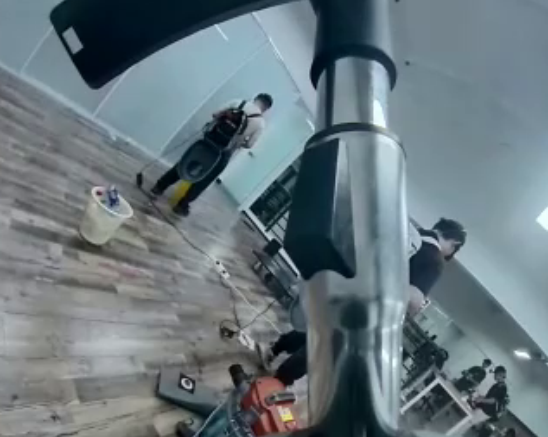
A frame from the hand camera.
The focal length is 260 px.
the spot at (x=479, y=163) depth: 298.4 centimeters
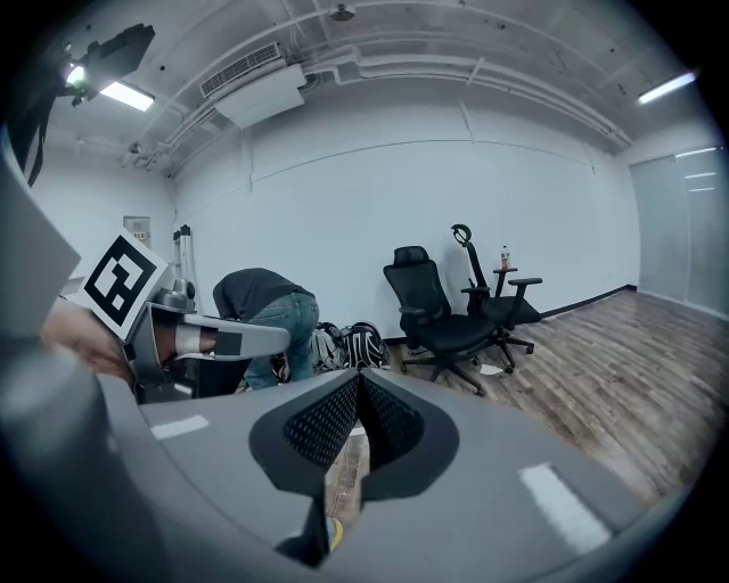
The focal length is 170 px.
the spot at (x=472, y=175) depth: 149.0 centimeters
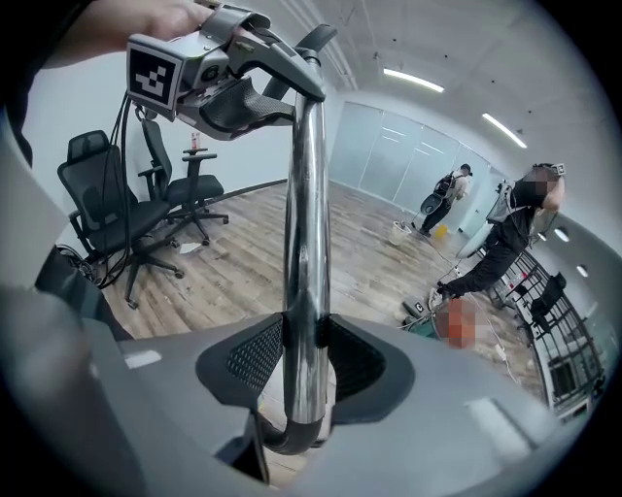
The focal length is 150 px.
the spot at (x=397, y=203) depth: 403.0 centimeters
